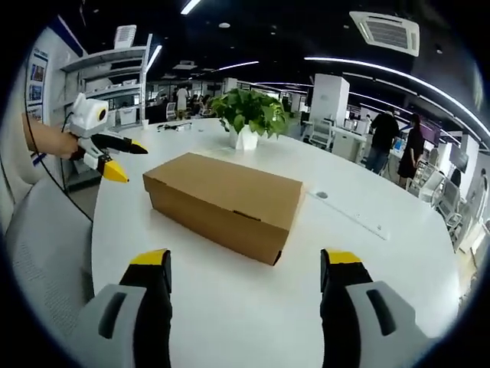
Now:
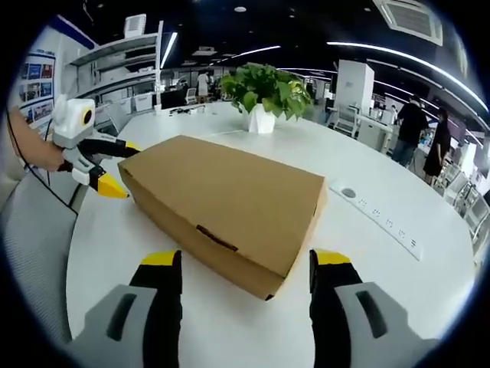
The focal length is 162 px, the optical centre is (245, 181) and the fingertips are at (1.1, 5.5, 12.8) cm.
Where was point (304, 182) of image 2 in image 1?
[286, 186]
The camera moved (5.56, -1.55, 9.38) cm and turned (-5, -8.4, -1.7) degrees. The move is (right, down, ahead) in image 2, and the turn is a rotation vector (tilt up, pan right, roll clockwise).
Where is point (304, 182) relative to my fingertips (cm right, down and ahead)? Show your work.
Same point in image 1: (286, 186)
Lens distortion: small
With the camera's turn undone = (286, 186) rotated by (5, 8.4, 1.7) degrees = (313, 173)
Disparity in x = 313 − 304 = 9 px, too small to triangulate
Estimated depth ≈ 18.5 cm
Right of the camera ≈ 7.1 cm
Down from the camera ≈ 0.2 cm
From the fingertips = (right, down, depth) − fingertips = (7.1, 0.2, 18.5) − (1.1, 5.5, 12.8) = (6.0, -5.3, 5.7) cm
Between the fingers? no
